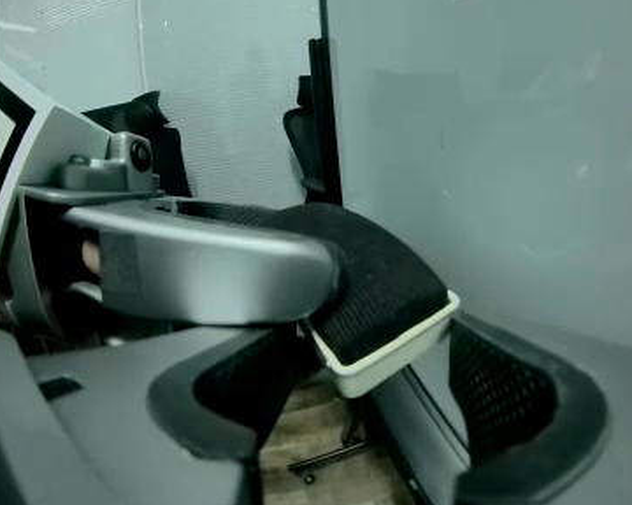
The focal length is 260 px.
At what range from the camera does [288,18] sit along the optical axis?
2.879 feet

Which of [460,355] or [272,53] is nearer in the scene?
[460,355]

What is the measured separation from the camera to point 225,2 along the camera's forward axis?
811 mm

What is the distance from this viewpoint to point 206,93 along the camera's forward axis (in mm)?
1014

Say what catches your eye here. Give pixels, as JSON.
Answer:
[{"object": "eraser", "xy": [380, 290]}, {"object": "whiteboard", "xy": [601, 55]}]

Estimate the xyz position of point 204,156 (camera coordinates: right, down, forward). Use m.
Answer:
(-0.528, -0.415, 1.159)

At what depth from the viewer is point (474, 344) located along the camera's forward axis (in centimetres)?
7.3

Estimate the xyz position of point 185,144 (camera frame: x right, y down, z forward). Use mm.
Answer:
(-614, -457, 1117)

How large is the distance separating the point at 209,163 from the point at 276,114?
1.266 feet

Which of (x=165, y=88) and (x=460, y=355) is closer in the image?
(x=460, y=355)

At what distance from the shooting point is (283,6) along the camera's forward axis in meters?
0.845

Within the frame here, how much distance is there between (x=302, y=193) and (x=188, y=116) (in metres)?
0.649

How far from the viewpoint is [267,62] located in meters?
0.973

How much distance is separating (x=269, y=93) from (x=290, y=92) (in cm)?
9.5

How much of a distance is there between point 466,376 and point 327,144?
27.7cm

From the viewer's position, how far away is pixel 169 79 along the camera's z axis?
96.0 centimetres

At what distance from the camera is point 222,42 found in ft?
2.972
